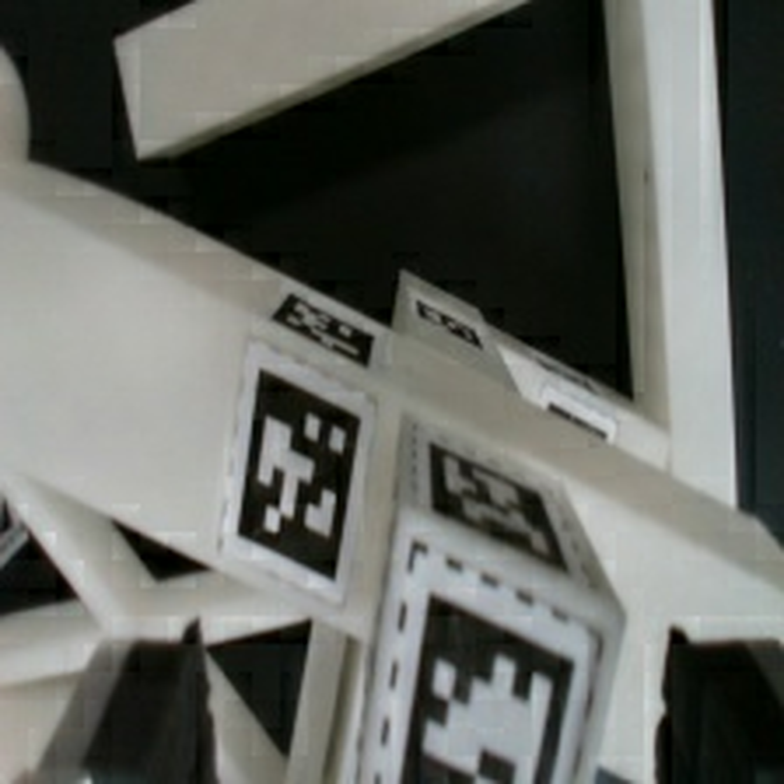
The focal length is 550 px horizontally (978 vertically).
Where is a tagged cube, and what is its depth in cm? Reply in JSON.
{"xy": [498, 631], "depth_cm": 7.3}
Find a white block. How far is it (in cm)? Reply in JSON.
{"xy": [204, 68], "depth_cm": 16.4}
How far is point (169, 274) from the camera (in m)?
0.10
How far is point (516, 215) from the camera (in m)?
0.20
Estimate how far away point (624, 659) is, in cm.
11.7
